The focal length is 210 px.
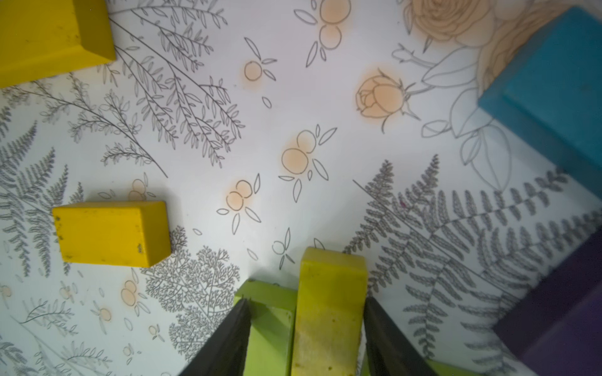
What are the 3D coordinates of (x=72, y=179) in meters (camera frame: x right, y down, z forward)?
(-0.138, -0.005, 0.125)

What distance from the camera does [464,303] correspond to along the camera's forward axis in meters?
0.093

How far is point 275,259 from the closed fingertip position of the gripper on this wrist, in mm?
26

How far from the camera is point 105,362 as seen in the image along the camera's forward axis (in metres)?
0.142

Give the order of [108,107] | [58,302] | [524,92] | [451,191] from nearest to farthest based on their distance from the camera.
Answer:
1. [524,92]
2. [451,191]
3. [108,107]
4. [58,302]

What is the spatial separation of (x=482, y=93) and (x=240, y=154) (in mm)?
104

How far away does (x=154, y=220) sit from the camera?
0.109 meters

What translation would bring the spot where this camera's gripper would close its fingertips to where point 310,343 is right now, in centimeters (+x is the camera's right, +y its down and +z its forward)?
(0.2, 1.2, -0.3)

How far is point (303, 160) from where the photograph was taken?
9.8 centimetres

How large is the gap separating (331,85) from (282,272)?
0.086 metres

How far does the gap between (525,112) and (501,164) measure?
0.070ft

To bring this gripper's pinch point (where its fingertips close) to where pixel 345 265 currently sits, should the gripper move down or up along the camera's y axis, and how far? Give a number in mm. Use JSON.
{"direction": "up", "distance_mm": 21}

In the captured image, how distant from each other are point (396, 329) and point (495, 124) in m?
0.081

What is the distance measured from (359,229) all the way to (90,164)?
0.505 feet

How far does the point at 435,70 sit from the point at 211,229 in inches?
4.85

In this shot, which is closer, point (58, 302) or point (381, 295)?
point (381, 295)

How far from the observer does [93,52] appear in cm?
9.9

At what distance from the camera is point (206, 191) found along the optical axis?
0.360ft

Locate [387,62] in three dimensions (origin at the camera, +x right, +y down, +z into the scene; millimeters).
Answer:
(34, -48, 86)

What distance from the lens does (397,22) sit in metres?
0.083

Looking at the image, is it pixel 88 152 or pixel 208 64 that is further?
pixel 88 152

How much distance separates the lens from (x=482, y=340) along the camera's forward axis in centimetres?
9.4

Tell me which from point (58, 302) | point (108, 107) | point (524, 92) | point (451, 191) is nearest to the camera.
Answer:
point (524, 92)

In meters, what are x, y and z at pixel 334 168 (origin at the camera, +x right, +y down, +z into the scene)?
(0.014, -0.009, 0.096)

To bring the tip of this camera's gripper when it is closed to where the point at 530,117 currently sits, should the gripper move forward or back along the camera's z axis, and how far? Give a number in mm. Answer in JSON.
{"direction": "back", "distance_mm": 27}

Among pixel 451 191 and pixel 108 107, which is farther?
pixel 108 107

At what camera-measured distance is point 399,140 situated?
0.292ft
